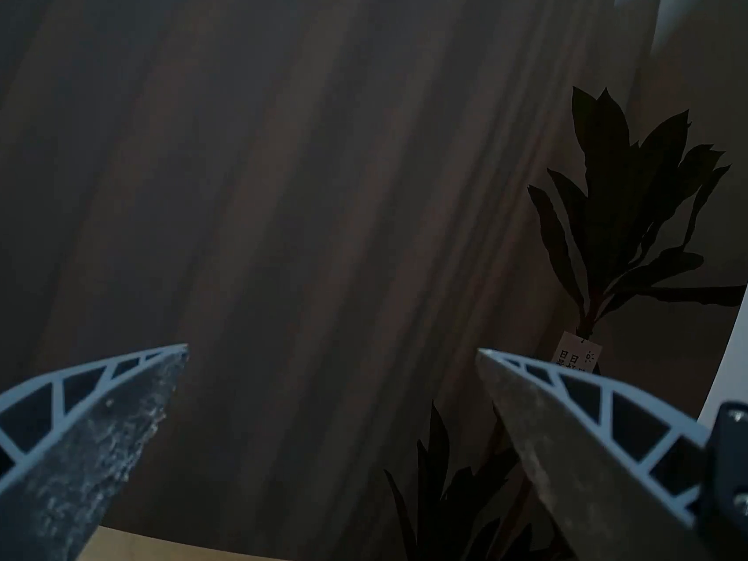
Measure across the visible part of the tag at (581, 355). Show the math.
Physical size ~ 8.2 cm
Edge pixels: (557, 346), (597, 361)
Size in the image = sqrt((597 - 557)**2 + (361 - 346)**2) = 43 px
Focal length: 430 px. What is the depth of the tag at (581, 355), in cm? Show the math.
Distance from the camera = focal length * physical size / size in the image = 430 * 8.2 / 43 = 82.0 cm
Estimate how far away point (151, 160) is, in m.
0.78
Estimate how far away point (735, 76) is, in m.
0.97
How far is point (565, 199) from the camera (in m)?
0.90
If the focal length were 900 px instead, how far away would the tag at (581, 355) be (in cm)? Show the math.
Distance from the camera = focal length * physical size / size in the image = 900 * 8.2 / 43 = 171.6 cm
